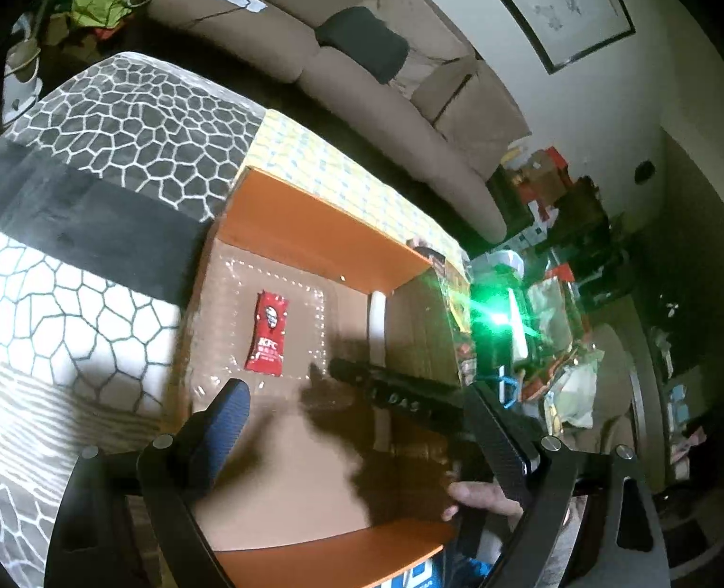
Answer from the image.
Input: Tell me if the surface at <239, 455> is farther away than the red KFC sauce packet seen at <267, 334>.
Output: no
Input: How far into the scene is the surface at <550, 140>, counting from the camera?
Output: approximately 163.3 cm
Input: Is the distance from the camera to the green light glares seen at <496, 317> greater than the distance to the surface at <240, 270>?
Output: no
Input: Is the gap between the camera and the beige sofa seen at <364, 104> smaller than 40 cm?
Output: no
Input: Find the real distance, not the image one, between the red KFC sauce packet seen at <267, 334> and the beige sofa seen at <364, 104>.
Output: approximately 87.0 cm
Input: I need to know which is nearer the camera, the surface at <249, 136> or the surface at <408, 537>.
Output: the surface at <408, 537>
